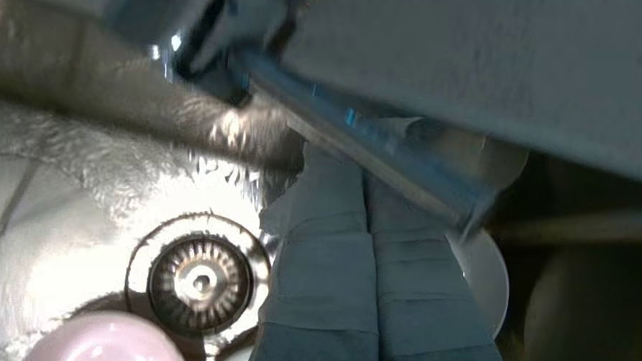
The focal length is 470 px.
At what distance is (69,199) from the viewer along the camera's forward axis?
376 millimetres

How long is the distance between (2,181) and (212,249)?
178 millimetres

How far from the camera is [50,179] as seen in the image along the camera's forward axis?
1.228 feet

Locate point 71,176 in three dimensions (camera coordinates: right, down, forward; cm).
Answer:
(-20.6, -0.3, 37.7)

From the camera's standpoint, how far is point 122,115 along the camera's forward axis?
0.388 metres

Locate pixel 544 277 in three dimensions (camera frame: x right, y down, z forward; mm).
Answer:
(171, 75, 357)

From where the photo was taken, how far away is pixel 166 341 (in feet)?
1.205

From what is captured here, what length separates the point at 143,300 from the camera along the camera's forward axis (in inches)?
14.88

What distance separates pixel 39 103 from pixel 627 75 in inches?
16.17

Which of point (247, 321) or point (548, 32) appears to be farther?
point (247, 321)

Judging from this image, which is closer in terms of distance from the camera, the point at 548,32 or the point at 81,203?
the point at 548,32

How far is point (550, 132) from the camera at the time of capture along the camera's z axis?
0.201 meters

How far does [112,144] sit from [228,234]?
0.124m

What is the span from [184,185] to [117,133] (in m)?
0.071

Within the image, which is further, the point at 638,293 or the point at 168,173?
the point at 168,173

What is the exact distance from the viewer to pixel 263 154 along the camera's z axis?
40.7cm

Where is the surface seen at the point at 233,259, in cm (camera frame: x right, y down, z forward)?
(-7.4, 6.7, 39.2)

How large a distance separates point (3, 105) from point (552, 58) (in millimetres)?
403

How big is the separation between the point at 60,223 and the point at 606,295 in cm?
40.3

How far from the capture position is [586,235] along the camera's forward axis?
1.051ft

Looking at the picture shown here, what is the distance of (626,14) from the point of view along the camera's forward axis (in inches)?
8.34
